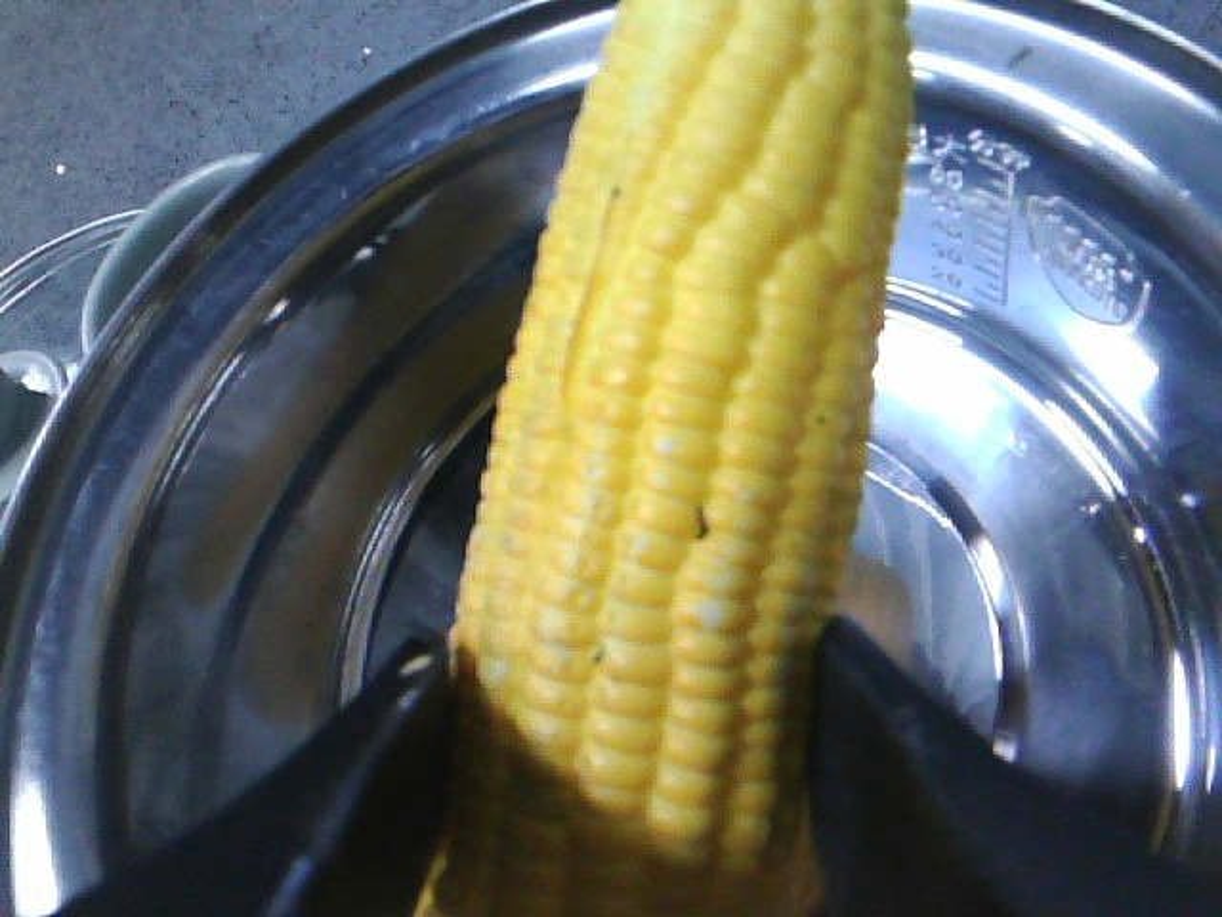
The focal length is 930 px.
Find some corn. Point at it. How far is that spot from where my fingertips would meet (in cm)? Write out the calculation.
Where the fingertips would meet: pixel (623, 692), depth ≈ 11.7 cm
Corn: pixel (659, 545), depth ≈ 10.2 cm
Forward = object depth − fingertip depth = 10.2 − 11.7 = -1.5 cm
Right of the fingertips ≈ 0.4 cm
Down from the fingertips ≈ -2.0 cm
Distance = √(forward² + right² + down²) = √((-1.5)² + 0.4² + (-2.0)²) = 2.5 cm
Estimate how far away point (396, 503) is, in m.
0.22
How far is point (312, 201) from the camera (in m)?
0.20
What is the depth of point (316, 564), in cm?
20.9
